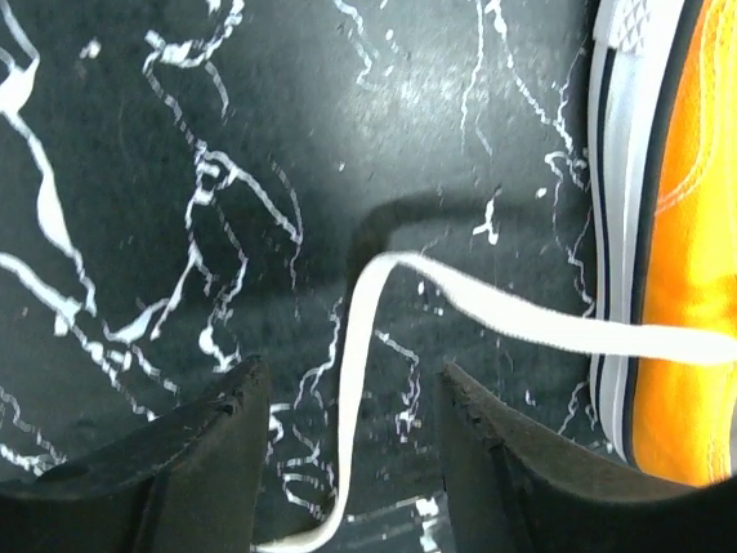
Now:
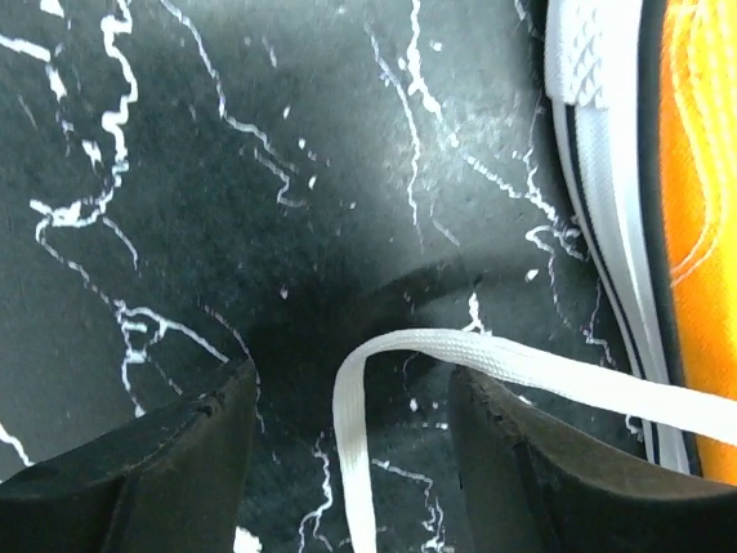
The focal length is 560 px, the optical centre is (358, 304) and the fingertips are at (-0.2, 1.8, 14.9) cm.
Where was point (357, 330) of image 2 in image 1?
[392, 211]
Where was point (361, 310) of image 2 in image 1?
[400, 194]
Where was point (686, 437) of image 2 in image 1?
[630, 361]
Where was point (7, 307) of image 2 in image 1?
[102, 127]
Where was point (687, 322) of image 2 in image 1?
[658, 247]
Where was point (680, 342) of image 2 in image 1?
[649, 263]
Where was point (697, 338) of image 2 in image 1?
[662, 261]
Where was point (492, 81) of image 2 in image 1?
[553, 16]
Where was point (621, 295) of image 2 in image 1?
[609, 221]
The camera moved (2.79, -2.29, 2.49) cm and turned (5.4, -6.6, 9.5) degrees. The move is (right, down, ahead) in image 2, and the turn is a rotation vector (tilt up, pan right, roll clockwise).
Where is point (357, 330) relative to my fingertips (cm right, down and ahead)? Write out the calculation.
Match in image 1: (392, 211)
Lens distortion: small
Without the rotation = (392, 211) rotated by (-5.4, 6.6, -9.5) degrees = (445, 254)
Parallax in x = 445 - 357 = 88 px
Pixels from centre = 445 - 358 = 87 px
Depth = (focal length * move right - pixels from centre * move ahead) / parallax = (560 * 2.79 - 87 * 2.49) / 88 = (1562.4 - 216.63) / 88 = 1345.77 / 88 = 15.3 cm
Right of the camera = (x - centre x) * depth / focal length = (357 - 358) * 15.3 / 560 = 0.0 cm
Down from the camera = (y - centre y) * depth / focal length = (330 - 304) * 15.3 / 560 = 0.7 cm
From the fingertips = (right, down, depth) - fingertips = (0.0, 0.7, 15.3) - (-0.2, 1.8, 14.9) = (0.2, -1.1, 0.4) cm
Between the fingers? maybe
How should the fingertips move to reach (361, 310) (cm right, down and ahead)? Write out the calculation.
Match in image 1: (400, 194)
Lens distortion: small
Without the rotation = (400, 194) rotated by (-5.4, 6.6, -9.5) degrees = (450, 236)
Parallax in x = 450 - 361 = 89 px
Pixels from centre = 450 - 358 = 92 px
Depth = (focal length * move right - pixels from centre * move ahead) / parallax = (560 * 2.79 - 92 * 2.49) / 89 = (1562.4 - 229.08) / 89 = 1333.32 / 89 = 15.0 cm
Right of the camera = (x - centre x) * depth / focal length = (361 - 358) * 15.0 / 560 = 0.1 cm
Down from the camera = (y - centre y) * depth / focal length = (310 - 304) * 15.0 / 560 = 0.2 cm
From the fingertips = (right, down, depth) - fingertips = (0.1, 0.2, 15.0) - (-0.2, 1.8, 14.9) = (0.3, -1.6, 0.1) cm
Between the fingers? maybe
